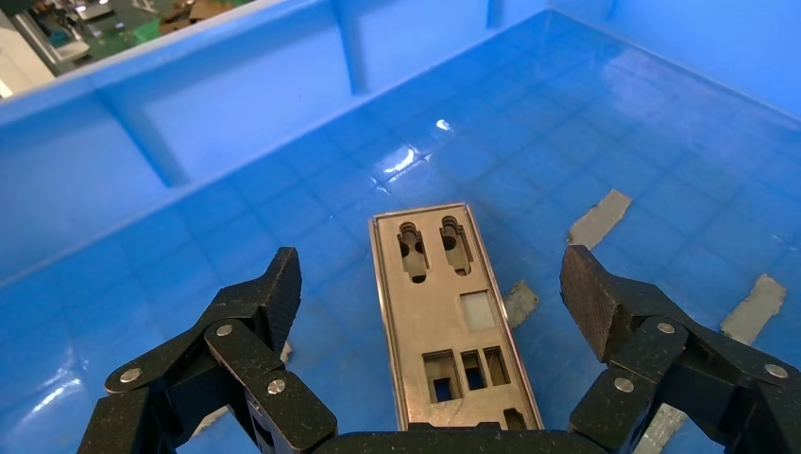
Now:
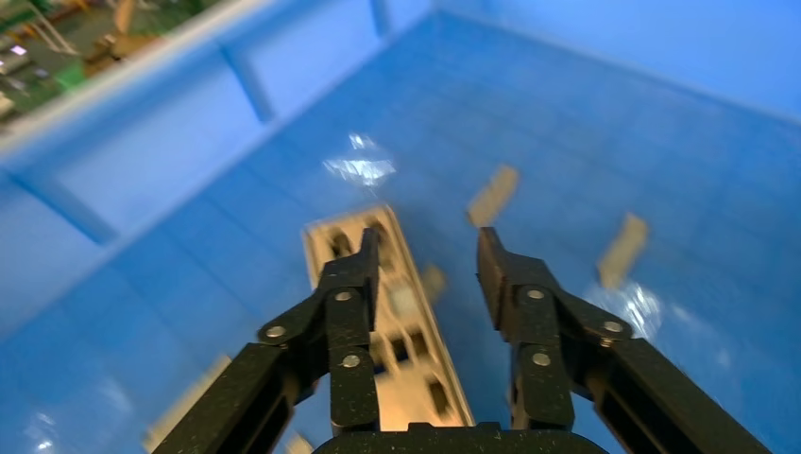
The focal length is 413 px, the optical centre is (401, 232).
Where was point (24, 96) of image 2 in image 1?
[99, 44]
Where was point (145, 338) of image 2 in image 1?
[197, 296]
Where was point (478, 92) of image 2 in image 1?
[588, 103]
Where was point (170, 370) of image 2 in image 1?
hidden
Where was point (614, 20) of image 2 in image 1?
[762, 49]
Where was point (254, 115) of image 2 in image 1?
[347, 84]
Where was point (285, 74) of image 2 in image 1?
[388, 46]
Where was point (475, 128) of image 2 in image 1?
[582, 141]
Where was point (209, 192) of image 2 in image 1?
[285, 155]
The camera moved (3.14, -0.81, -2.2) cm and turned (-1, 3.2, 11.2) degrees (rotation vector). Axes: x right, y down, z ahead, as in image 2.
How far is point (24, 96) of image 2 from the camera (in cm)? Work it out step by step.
Same point in image 1: (99, 44)
Lens distortion: small
With the camera's turn undone = (99, 44) rotated by (1, -3.2, -11.2) degrees = (26, 94)
Disparity in x = 26 - 24 = 2 px, too small to triangulate
Depth ≈ 217.1 cm
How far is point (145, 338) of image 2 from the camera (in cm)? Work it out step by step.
Same point in image 1: (197, 296)
Lens distortion: small
With the camera's turn undone = (197, 296) rotated by (1, -3.2, -11.2) degrees = (185, 332)
Disparity in x = 185 - 145 = 40 px
Pixels from centre = 185 - 401 = -216 px
Depth = (focal length · move right - pixels from centre · move ahead) / disparity = (413 · 3.14 - (-216) · (-2.2)) / 40 = (1296.82 - 475.2) / 40 = 821.62 / 40 = 20.5 cm
